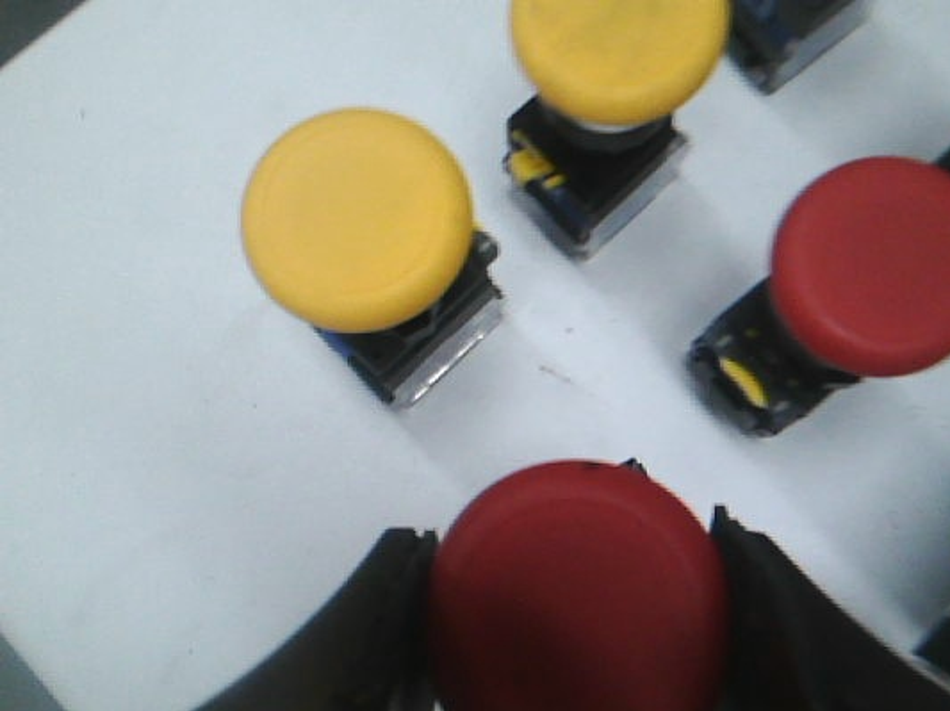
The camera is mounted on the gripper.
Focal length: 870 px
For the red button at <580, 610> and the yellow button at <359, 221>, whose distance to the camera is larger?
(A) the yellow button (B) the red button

(A) the yellow button

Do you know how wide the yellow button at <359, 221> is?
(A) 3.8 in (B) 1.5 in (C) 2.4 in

(B) 1.5 in

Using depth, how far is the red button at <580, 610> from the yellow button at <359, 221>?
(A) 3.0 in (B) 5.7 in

(A) 3.0 in

